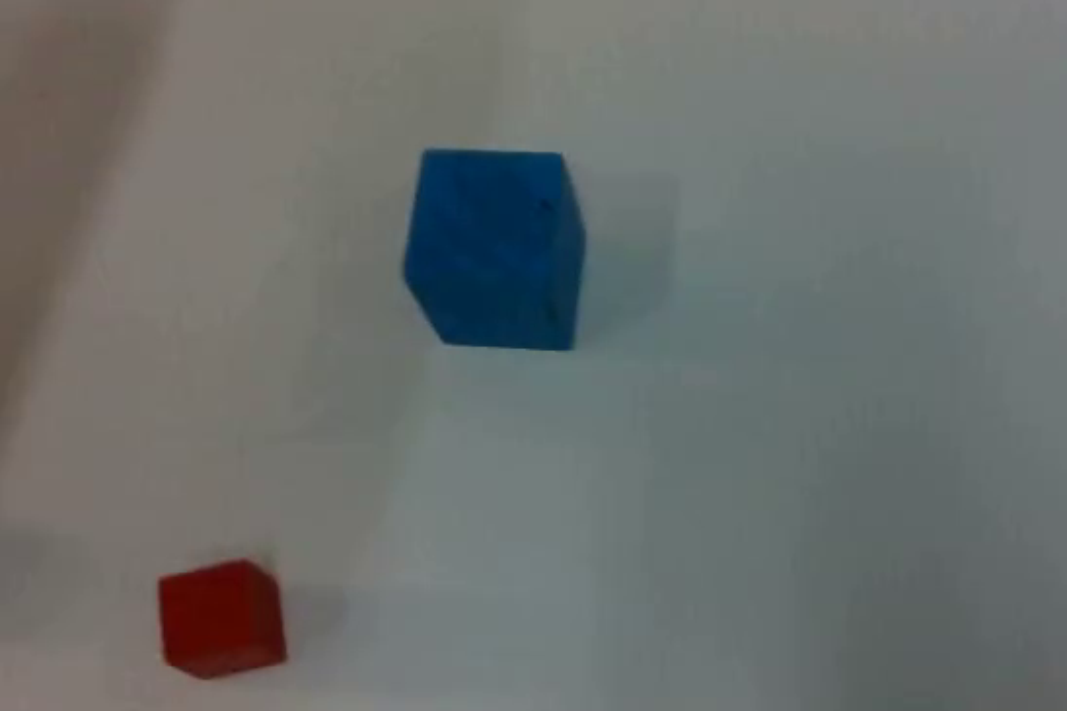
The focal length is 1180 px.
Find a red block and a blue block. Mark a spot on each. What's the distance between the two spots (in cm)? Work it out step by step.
Red block: pixel (222, 608), depth ≈ 37.8 cm
Blue block: pixel (495, 244), depth ≈ 39.0 cm
Offset across the image ≈ 14.5 cm
Depth offset = 39.0 - 37.8 = 1.2 cm
Total distance = √(offset across the image² + depth offset²) = √(14.5² + 1.2²) = 14.5 cm
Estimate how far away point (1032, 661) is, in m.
0.372
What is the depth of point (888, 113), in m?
0.451
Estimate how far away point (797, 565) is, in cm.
39.1
